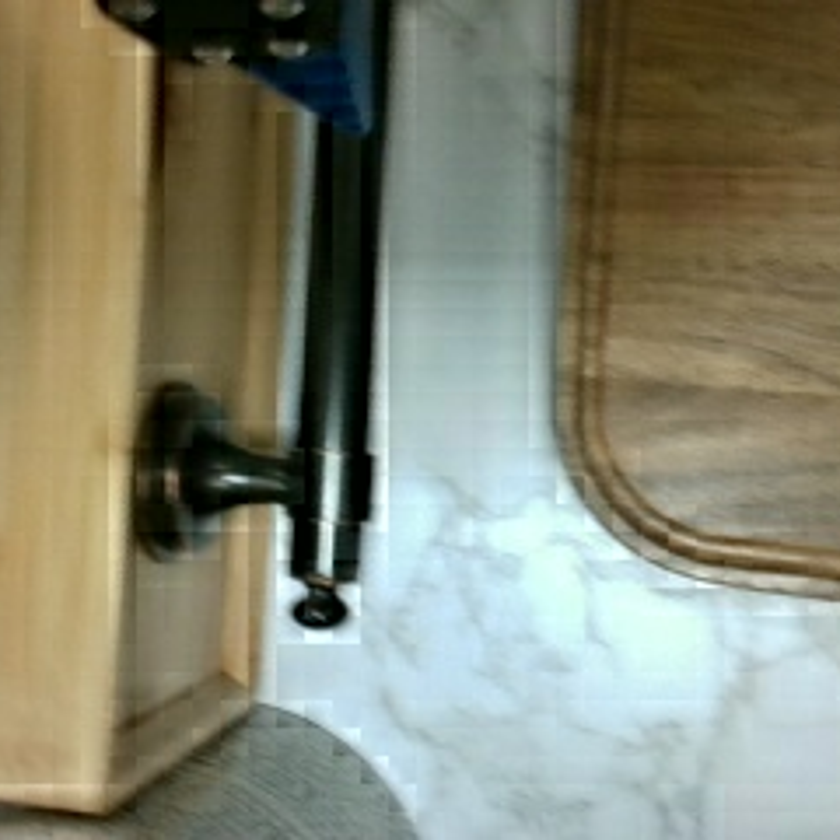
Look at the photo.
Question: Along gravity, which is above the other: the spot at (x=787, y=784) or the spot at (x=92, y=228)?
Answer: The spot at (x=92, y=228).

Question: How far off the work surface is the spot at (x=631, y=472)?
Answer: 0.6 in.

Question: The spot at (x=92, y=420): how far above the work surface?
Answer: 5.0 in.

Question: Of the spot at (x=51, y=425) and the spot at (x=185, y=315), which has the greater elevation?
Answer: The spot at (x=51, y=425).

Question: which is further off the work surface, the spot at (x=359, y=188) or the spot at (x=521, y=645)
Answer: The spot at (x=359, y=188).

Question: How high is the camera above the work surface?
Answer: 14.8 in.

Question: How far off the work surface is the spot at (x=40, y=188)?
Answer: 5.1 in.

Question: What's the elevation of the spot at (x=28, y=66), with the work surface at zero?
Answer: 5.1 in.

